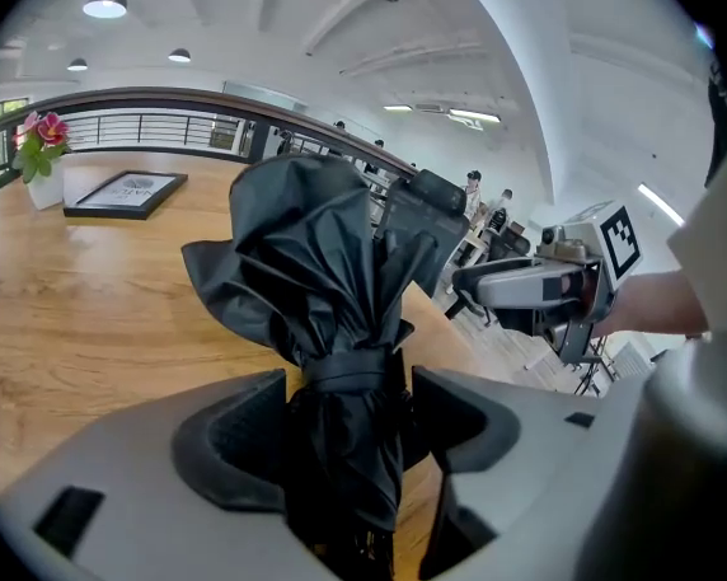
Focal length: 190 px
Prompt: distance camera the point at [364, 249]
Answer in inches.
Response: About 4.5 inches

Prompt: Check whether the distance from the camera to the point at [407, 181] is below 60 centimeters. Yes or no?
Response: No

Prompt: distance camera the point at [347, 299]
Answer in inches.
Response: About 4.3 inches

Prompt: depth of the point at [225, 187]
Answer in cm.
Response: About 32.0 centimeters

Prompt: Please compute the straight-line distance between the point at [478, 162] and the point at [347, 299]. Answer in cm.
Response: About 532.2 centimeters

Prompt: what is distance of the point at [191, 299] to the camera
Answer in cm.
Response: About 12.9 centimeters

